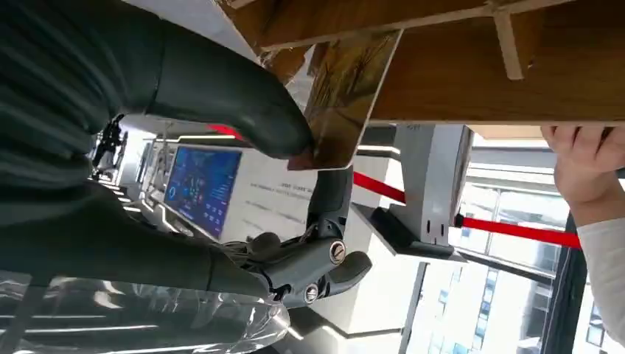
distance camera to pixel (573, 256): 8 feet
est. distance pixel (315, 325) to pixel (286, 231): 4 feet
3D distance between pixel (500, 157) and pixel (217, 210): 13 feet
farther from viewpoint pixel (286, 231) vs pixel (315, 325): Pixel (286, 231)
